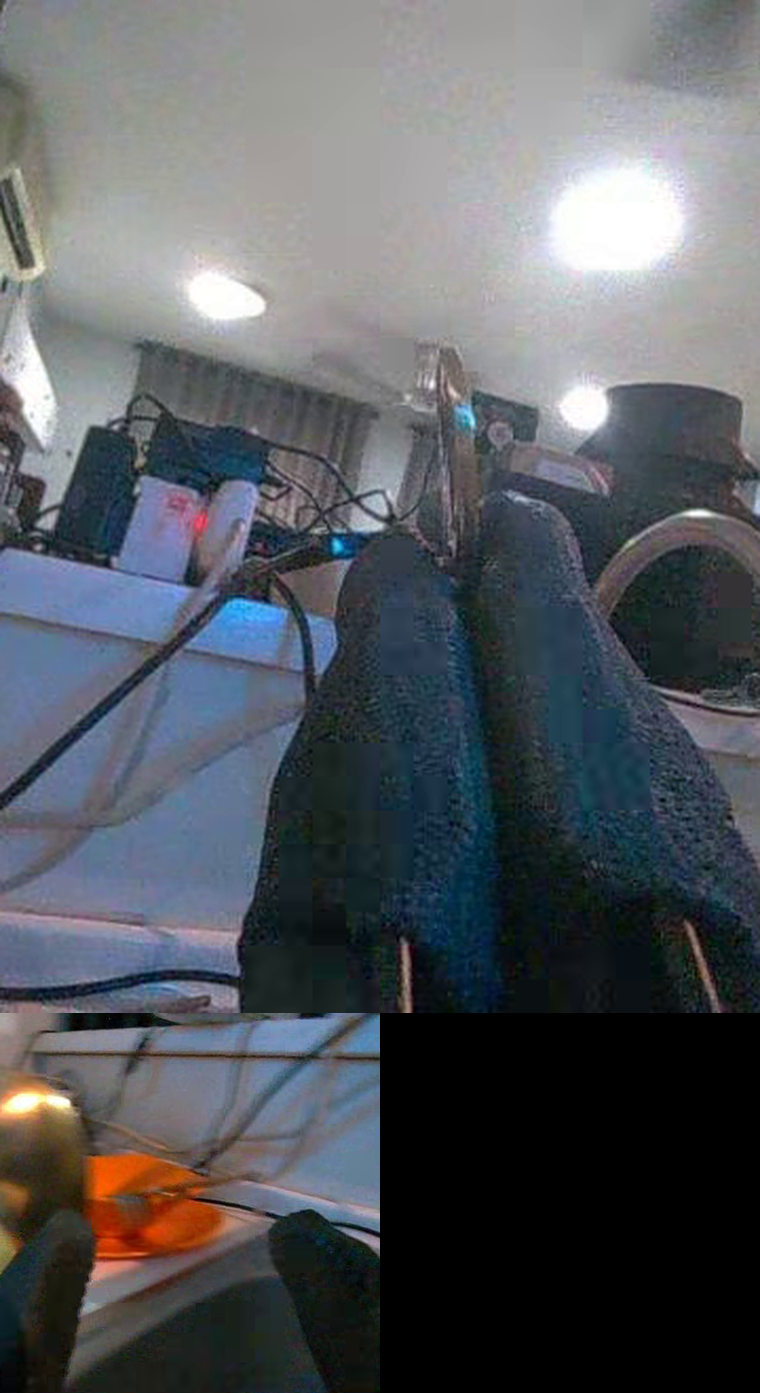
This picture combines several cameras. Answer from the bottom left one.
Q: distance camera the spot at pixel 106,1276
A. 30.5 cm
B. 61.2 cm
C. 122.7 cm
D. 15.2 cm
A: A
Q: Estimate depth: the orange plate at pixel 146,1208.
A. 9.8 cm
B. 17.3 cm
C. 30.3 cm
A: C
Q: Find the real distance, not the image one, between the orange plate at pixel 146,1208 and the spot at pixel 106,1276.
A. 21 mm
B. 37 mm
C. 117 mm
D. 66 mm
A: D
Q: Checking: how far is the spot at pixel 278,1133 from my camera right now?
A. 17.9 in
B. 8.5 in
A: A
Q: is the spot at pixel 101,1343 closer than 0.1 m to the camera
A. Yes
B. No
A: B
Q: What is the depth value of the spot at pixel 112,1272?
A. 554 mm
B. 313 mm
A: B
